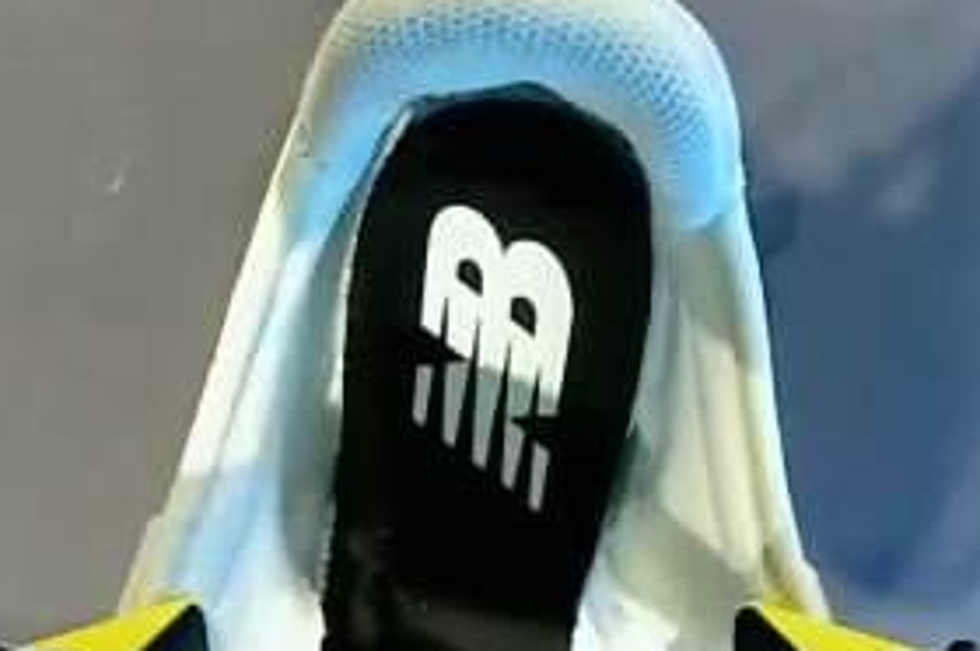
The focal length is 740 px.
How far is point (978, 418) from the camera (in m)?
0.19
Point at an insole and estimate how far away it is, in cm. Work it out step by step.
Pixel: (533, 344)
Edge pixels: (336, 467), (612, 490)
Span in pixels = sqrt((612 - 336)^2 + (490 - 467)^2) = 277 px
Actual span: about 5.7 cm
Distance = focal length * actual span / span in pixels = 740 * 5.7 / 277 = 15.2 cm
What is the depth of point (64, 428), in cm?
18.6
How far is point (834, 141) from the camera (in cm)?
17.8
